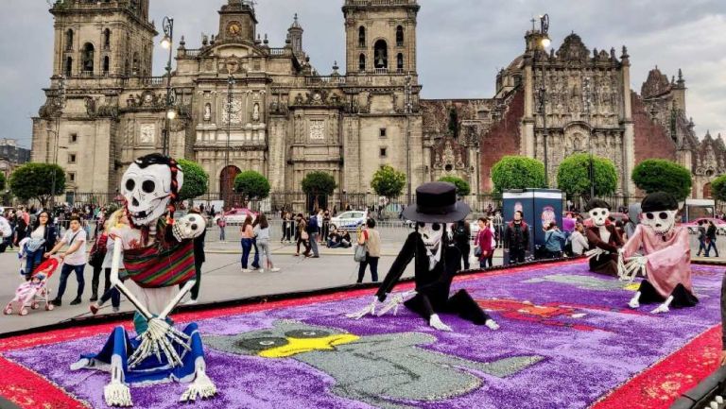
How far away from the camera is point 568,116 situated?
141 ft

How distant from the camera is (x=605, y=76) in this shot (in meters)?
43.5

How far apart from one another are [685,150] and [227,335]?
48.8 meters

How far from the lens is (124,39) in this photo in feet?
144

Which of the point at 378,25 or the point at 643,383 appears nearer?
the point at 643,383

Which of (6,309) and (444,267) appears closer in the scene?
(444,267)

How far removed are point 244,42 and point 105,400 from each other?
143 ft

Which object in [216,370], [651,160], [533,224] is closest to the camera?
[216,370]

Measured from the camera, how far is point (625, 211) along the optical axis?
34.2 meters

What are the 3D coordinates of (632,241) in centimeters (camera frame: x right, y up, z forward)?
(385, -53, 677)

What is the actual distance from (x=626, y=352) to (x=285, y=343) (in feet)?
10.8

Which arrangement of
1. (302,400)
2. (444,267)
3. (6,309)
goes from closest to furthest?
1. (302,400)
2. (444,267)
3. (6,309)

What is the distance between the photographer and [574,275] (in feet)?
32.8

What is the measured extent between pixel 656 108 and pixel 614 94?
5.44m

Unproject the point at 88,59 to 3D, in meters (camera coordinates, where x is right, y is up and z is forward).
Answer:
(-25.51, 13.43, 44.06)

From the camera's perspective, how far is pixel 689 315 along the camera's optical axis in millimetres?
6188

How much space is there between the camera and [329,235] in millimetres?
19844

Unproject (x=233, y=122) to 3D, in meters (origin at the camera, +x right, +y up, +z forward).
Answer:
(-11.40, 7.26, 41.91)

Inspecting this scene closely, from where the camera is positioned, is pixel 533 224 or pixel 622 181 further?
pixel 622 181

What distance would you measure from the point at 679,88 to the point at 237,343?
203 feet

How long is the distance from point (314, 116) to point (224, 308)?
3610 cm

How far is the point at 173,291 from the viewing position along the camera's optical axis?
4.24 metres

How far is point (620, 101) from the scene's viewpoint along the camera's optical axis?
141 ft
